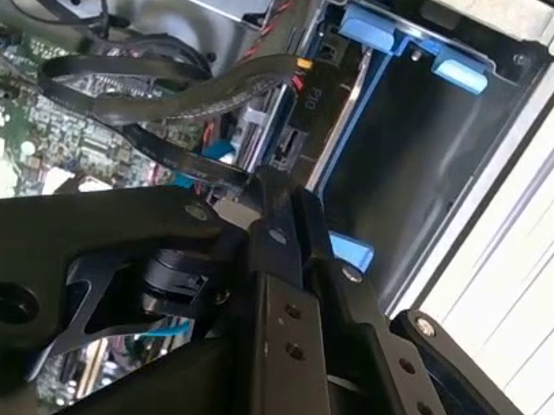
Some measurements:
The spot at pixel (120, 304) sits 10.8 cm from the camera.
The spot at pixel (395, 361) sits 9.4 cm from the camera.
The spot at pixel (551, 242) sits 36.2 cm from the camera.
